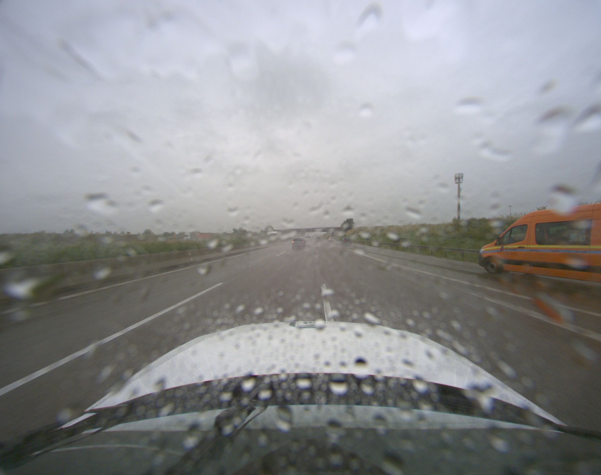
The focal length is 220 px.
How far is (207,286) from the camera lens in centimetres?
698

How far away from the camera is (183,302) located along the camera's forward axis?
5391 millimetres

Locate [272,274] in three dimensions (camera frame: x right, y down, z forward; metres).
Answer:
(-1.30, 1.55, 9.14)

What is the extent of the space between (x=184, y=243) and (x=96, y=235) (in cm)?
5283

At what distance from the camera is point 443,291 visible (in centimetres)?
593

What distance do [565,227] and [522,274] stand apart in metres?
1.97

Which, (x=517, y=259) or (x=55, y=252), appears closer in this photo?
(x=55, y=252)

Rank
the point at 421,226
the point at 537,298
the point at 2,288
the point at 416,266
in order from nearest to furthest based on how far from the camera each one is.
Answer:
the point at 537,298, the point at 2,288, the point at 416,266, the point at 421,226

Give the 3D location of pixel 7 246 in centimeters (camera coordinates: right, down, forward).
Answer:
(-908, 32, 688)

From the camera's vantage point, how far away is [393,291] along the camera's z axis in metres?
6.16

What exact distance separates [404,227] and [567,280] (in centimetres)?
3378

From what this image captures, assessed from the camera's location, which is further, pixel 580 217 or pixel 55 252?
pixel 55 252

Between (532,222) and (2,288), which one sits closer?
(2,288)

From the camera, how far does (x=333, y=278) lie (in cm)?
820

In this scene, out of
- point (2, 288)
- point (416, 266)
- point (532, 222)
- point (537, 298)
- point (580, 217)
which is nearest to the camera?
point (537, 298)

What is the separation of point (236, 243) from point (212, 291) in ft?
59.8

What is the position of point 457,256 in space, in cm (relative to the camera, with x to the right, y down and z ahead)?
(1187, 157, 1752)

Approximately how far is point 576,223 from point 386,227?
47614 millimetres

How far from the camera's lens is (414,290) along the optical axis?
6.17 metres

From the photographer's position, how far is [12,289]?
599 centimetres

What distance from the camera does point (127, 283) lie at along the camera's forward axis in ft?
26.3

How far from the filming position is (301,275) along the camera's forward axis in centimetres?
886

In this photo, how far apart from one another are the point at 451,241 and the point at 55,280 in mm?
28624
